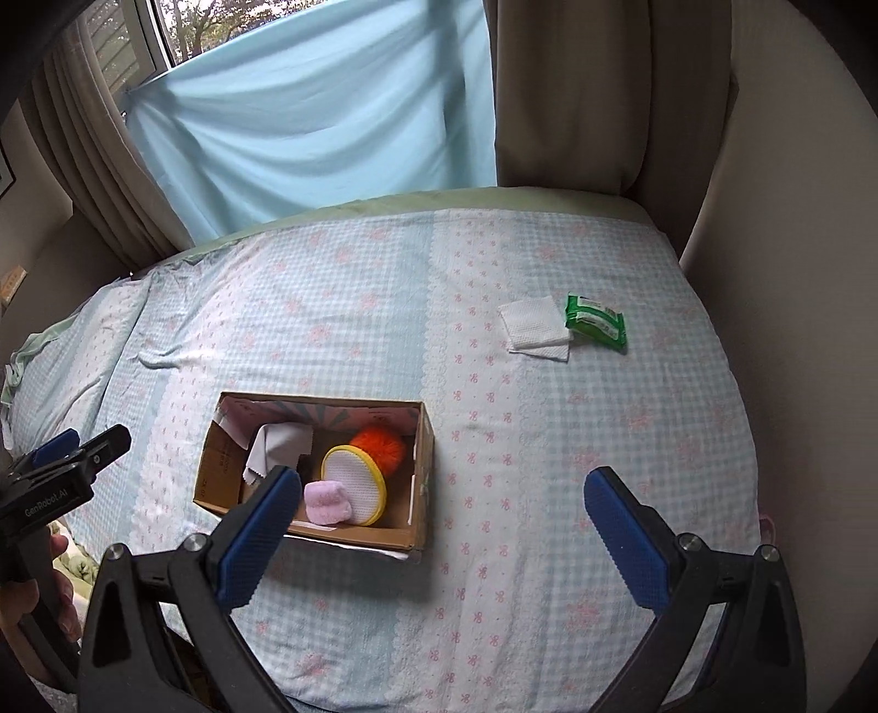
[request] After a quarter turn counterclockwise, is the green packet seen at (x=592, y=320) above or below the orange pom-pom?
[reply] above
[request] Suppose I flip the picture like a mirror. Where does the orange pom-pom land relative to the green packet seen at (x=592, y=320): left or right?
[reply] right
